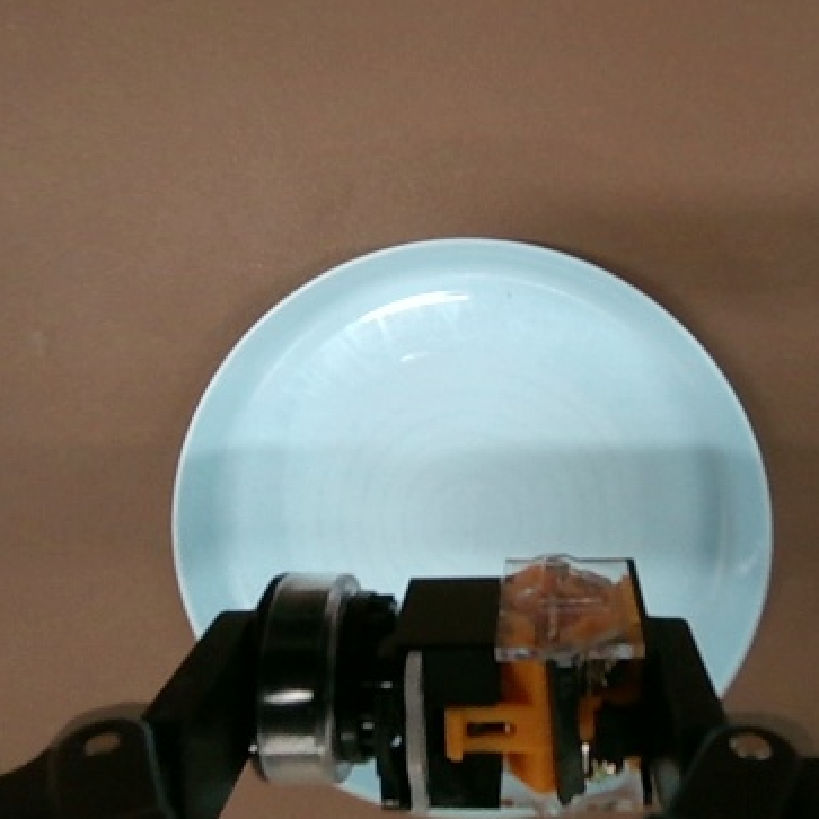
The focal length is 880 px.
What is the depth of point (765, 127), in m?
0.268
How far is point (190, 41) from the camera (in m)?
0.273
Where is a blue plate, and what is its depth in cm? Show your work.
Location: (456, 411)
Edges: (193, 420), (765, 481)
Size in the image = √((765 - 193)² + (481 - 420)²) = 575 px
Physical size ≈ 17.6 cm
Distance = focal length × physical size / size in the image = 880 × 17.6 / 575 = 26.9 cm
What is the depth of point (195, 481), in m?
0.272
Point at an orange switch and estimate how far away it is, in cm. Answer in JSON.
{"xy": [522, 691], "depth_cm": 13.4}
